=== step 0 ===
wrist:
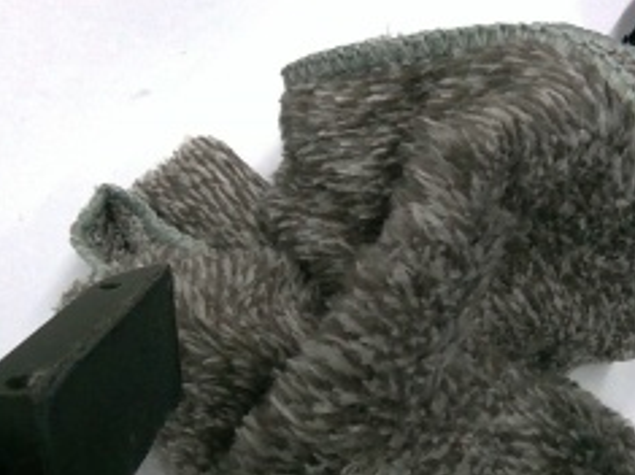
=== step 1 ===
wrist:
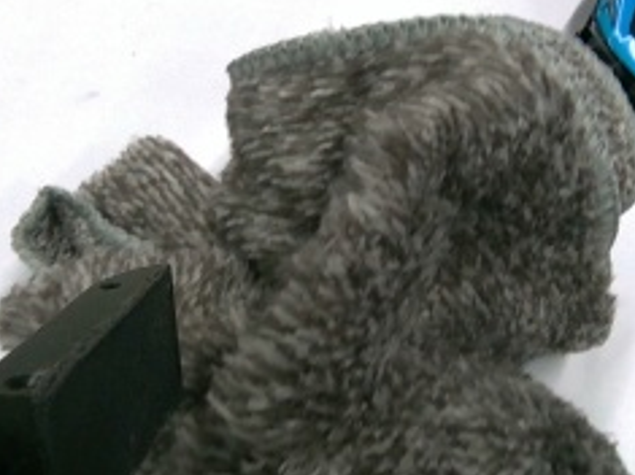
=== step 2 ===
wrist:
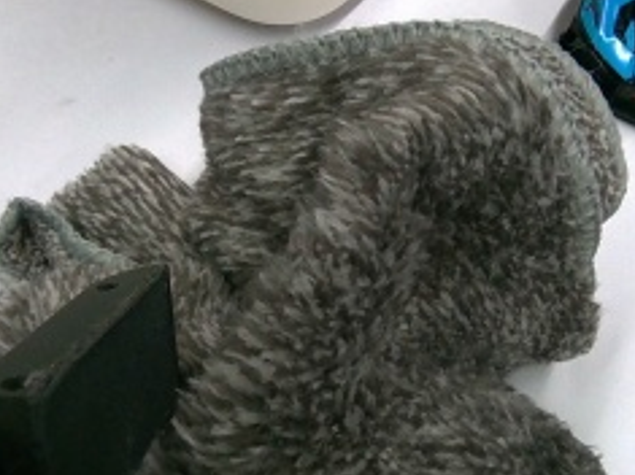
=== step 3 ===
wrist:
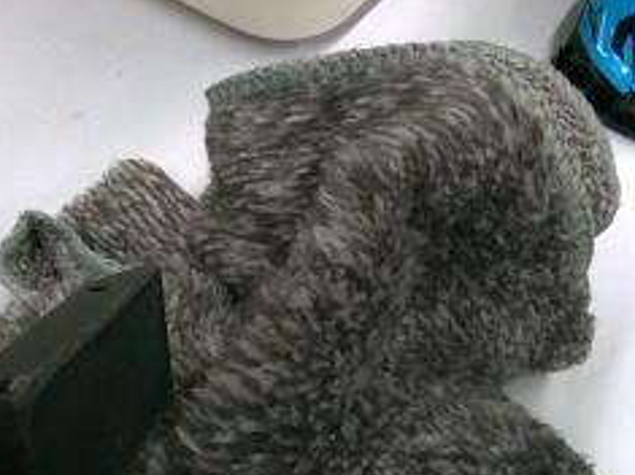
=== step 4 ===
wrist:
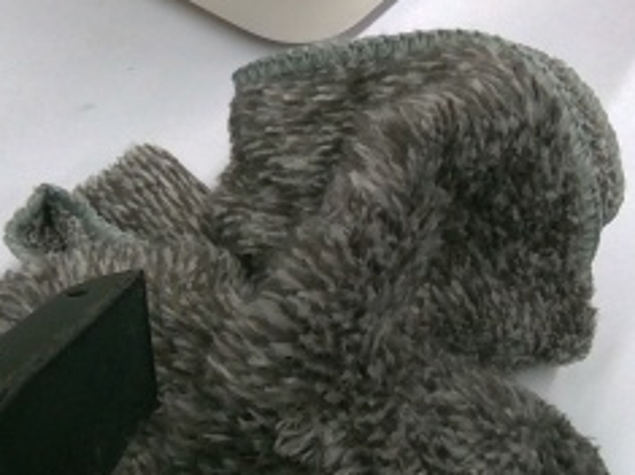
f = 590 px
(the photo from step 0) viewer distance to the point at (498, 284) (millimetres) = 112
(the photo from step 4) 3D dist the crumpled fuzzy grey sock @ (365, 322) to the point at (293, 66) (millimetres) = 72
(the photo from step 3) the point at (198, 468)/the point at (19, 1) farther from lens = point at (19, 1)
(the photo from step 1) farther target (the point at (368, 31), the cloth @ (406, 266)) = point at (368, 31)
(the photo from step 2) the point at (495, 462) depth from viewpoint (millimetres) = 89
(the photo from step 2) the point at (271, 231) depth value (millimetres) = 119
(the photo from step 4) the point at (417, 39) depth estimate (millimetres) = 118
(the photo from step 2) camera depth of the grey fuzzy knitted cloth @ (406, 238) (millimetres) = 86
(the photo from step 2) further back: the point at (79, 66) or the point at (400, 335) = point at (79, 66)
